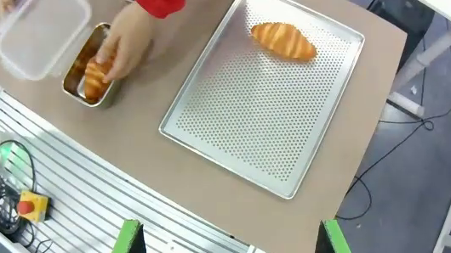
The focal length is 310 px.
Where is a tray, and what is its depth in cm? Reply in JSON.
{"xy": [255, 117], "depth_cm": 62.8}
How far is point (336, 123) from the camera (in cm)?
61.4
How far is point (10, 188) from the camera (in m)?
0.76
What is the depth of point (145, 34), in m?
0.56
